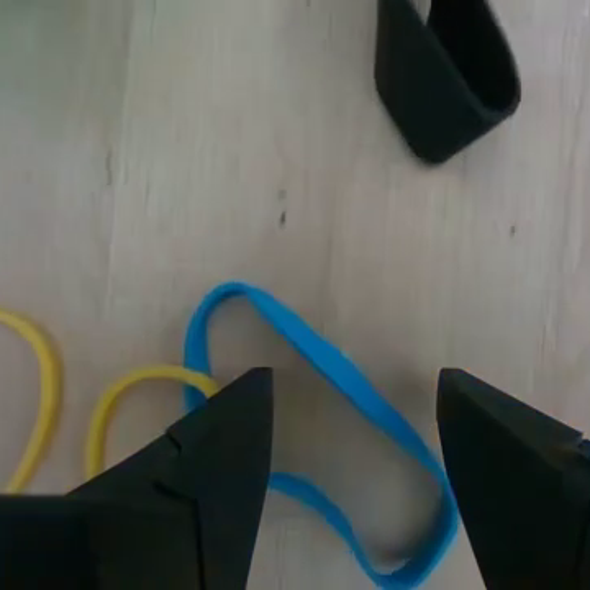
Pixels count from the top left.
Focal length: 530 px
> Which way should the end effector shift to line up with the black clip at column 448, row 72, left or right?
right
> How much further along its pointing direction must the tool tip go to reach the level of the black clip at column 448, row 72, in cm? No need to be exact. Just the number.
1
